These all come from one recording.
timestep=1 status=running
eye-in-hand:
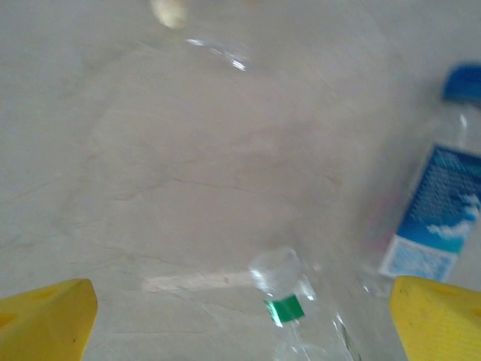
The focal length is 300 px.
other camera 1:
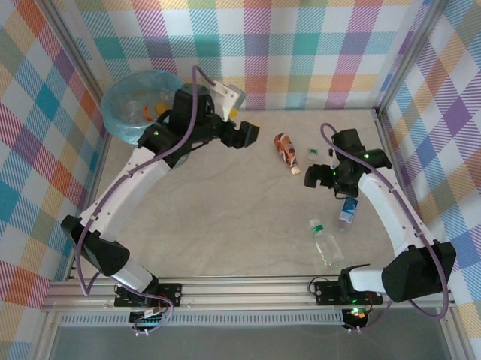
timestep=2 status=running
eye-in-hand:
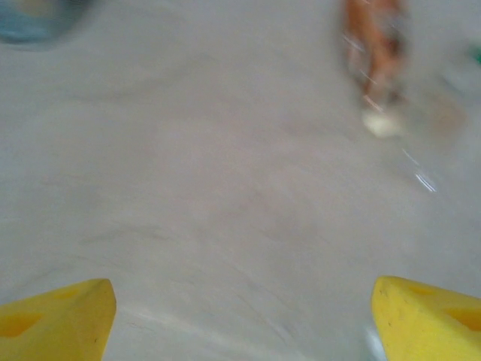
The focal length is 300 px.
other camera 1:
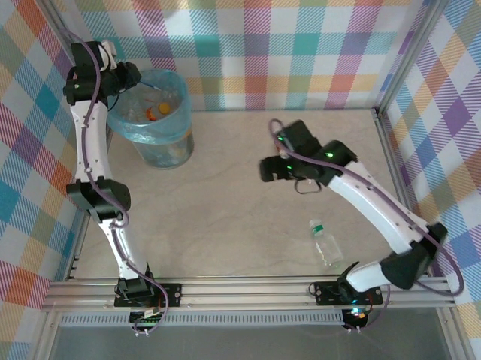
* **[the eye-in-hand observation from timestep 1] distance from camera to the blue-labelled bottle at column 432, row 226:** 18.2 centimetres
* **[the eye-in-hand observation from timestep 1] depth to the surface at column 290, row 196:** 25.1 centimetres
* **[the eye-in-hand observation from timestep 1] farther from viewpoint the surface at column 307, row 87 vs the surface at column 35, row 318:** the surface at column 307, row 87
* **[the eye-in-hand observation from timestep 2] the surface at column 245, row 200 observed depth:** 34.4 centimetres
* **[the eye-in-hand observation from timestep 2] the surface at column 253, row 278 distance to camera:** 33.2 centimetres
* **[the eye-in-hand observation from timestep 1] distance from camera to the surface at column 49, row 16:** 26.7 centimetres
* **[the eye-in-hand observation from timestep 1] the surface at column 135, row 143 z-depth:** 27.0 centimetres
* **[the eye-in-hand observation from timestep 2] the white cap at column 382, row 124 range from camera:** 30.6 centimetres
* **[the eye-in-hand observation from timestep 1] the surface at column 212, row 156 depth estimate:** 25.8 centimetres
